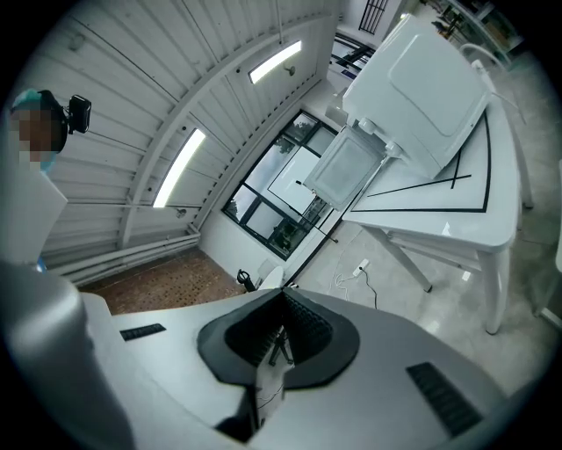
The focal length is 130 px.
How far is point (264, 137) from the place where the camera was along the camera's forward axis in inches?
112.54

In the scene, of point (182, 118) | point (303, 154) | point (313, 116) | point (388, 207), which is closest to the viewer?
point (388, 207)

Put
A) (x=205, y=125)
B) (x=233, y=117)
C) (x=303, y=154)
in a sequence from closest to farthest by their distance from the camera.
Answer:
1. (x=205, y=125)
2. (x=233, y=117)
3. (x=303, y=154)

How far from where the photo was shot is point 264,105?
2.29 metres

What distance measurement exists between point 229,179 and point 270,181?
982mm

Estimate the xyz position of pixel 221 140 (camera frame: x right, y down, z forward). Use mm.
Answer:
(-1124, -1538, 2129)

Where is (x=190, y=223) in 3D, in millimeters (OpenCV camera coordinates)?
(-2302, 40, 2981)

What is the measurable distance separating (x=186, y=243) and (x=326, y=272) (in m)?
2.92

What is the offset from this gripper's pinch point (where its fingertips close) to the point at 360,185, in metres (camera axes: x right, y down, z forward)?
(0.379, -0.224, 0.454)

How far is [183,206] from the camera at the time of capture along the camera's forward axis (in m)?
2.38

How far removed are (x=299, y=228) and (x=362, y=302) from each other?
237.1 cm

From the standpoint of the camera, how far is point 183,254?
8.613ft

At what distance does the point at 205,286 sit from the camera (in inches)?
91.21

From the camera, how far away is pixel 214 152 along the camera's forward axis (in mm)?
2210

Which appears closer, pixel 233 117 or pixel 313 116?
pixel 233 117

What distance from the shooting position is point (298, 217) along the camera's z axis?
10.605 ft

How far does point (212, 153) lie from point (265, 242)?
2.34 m

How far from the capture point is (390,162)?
0.45m

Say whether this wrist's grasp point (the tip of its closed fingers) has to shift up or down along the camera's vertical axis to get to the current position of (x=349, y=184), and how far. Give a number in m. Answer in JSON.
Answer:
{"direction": "up", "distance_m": 0.233}

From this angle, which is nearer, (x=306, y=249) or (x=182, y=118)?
(x=182, y=118)

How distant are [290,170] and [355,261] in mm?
2056

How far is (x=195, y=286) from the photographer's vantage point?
214.3cm

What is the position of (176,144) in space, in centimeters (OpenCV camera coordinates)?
(-147.8, -109.5, 141.8)

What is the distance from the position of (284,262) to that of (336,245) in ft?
4.79

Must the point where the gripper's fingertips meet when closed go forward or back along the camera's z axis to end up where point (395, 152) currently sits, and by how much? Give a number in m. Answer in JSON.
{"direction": "forward", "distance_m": 0.099}

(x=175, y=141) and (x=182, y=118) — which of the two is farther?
(x=175, y=141)

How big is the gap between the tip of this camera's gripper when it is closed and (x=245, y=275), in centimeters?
173.9
